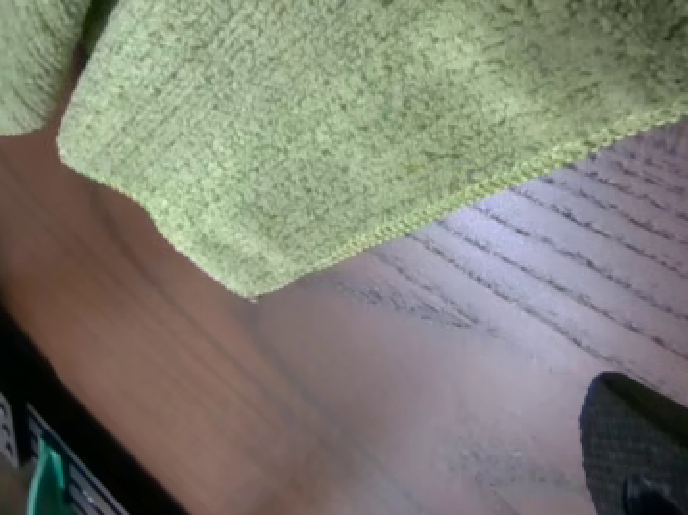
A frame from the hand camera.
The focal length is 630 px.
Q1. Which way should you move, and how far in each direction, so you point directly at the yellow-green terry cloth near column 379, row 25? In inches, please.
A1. You'd go 0.9 inches to the right and 2.0 inches up.

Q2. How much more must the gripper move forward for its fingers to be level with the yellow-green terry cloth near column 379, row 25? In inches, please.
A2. 2.3 inches.

